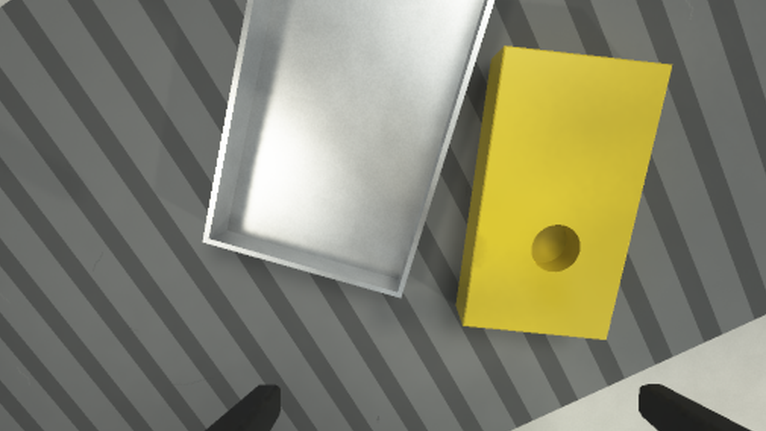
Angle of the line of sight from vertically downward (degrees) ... 10
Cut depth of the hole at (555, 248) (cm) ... 1.3
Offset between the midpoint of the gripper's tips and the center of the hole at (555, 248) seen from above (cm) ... 5.3
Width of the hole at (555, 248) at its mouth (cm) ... 1.8
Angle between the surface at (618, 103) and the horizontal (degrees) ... 0
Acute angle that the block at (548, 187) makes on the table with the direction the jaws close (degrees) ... 84
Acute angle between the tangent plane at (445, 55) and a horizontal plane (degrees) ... 0
